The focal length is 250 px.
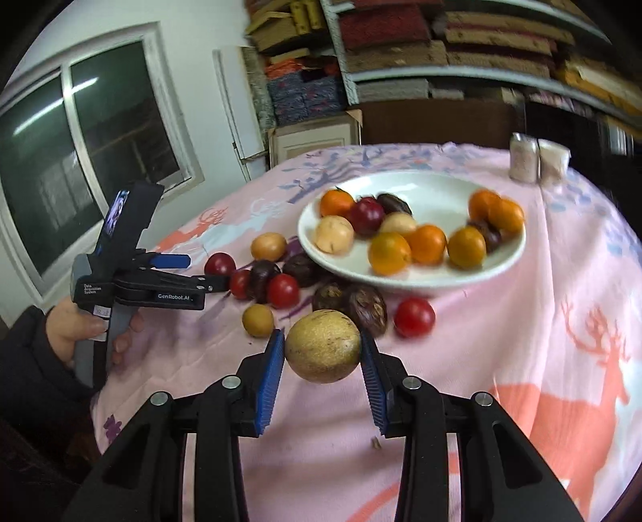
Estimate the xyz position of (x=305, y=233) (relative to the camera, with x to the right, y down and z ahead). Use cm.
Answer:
(-1.8, -4.3, 26.3)

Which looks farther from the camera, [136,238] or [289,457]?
[136,238]

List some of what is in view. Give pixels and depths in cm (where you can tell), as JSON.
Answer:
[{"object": "white oval ceramic plate", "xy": [417, 277]}, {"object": "round yellow-green fruit", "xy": [323, 347], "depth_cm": 11.6}]

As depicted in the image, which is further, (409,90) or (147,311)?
(409,90)

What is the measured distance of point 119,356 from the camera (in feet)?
0.58

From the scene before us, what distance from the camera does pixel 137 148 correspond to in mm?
1064

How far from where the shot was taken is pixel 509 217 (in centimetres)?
18.5

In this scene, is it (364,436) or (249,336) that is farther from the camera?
(249,336)

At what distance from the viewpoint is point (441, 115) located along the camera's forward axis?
92.1 cm

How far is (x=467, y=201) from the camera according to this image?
11.19 inches

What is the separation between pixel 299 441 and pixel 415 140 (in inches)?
51.97

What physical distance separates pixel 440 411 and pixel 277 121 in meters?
1.87

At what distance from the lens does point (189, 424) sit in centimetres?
6.1

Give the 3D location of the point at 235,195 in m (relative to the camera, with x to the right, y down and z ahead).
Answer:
(-0.205, -0.184, 0.538)

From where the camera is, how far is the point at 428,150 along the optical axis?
0.54 meters

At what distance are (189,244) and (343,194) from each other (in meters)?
0.28

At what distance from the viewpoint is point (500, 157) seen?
447 mm

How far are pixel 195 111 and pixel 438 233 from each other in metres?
1.50
